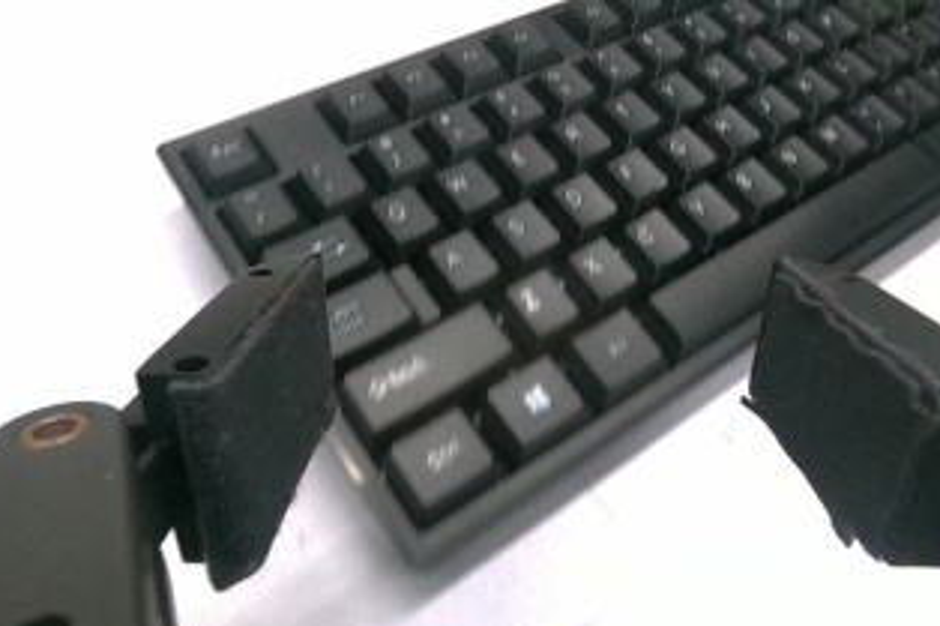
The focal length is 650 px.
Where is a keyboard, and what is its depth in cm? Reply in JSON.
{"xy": [549, 187], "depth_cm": 17.5}
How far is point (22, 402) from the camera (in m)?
0.15
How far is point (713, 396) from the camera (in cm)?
16.8
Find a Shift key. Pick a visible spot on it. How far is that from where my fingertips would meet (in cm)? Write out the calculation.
Where the fingertips would meet: at (528, 331), depth ≈ 10.8 cm
Shift key: at (450, 360), depth ≈ 14.4 cm
Ahead = object depth − fingertip depth = 14.4 − 10.8 = 3.6 cm
Right of the fingertips ≈ -1.6 cm
Down from the fingertips ≈ 0.5 cm
Distance = √(ahead² + right² + down²) = √(3.6² + (-1.6)² + 0.5²) = 4.0 cm
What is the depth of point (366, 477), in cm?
13.3
